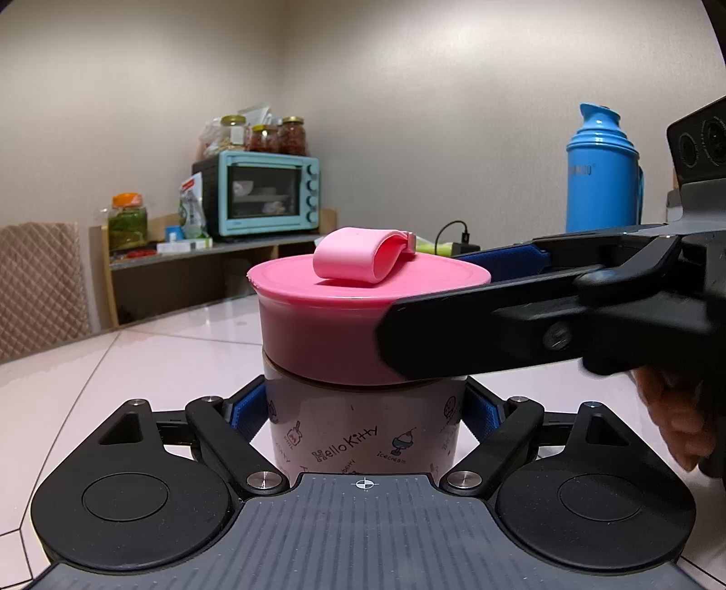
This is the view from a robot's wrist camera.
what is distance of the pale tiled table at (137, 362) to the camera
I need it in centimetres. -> 33.1 centimetres
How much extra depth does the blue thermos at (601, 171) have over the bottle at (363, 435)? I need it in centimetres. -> 27.1 centimetres
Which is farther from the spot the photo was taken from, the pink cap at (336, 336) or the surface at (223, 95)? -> The surface at (223, 95)
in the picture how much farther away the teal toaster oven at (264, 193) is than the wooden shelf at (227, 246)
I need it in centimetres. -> 18.8 centimetres
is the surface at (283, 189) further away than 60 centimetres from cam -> Yes
